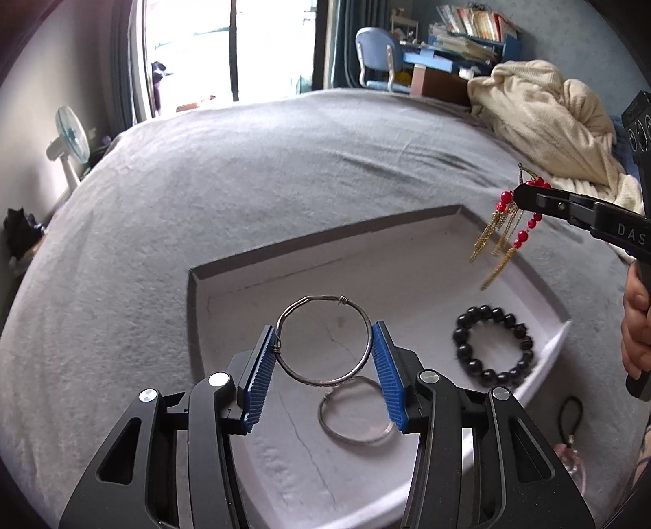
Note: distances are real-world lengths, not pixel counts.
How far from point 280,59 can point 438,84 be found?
1765 mm

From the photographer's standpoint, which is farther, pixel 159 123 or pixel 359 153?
pixel 159 123

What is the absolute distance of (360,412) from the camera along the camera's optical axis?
137 mm

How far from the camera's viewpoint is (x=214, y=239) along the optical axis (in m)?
0.236

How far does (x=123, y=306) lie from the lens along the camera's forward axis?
0.169 metres

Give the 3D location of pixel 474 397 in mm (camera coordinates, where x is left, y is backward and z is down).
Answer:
(-50, -66, 44)

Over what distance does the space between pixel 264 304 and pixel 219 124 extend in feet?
1.816

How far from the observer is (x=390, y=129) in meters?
0.535

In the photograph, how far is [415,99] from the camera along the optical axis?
817 mm

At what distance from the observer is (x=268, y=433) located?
123 mm

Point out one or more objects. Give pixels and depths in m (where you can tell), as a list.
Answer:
- wire bangle (324, 340)
- tray (407, 252): 0.241 m

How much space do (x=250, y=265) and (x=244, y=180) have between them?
18.8 centimetres

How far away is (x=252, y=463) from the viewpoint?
0.354ft

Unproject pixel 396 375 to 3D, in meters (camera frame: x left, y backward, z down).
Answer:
(-0.024, -0.076, 0.036)

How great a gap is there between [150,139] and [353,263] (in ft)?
2.074

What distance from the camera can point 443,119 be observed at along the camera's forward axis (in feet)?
2.474

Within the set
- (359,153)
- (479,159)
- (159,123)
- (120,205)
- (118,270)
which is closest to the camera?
(118,270)

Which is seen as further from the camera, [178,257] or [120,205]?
[120,205]
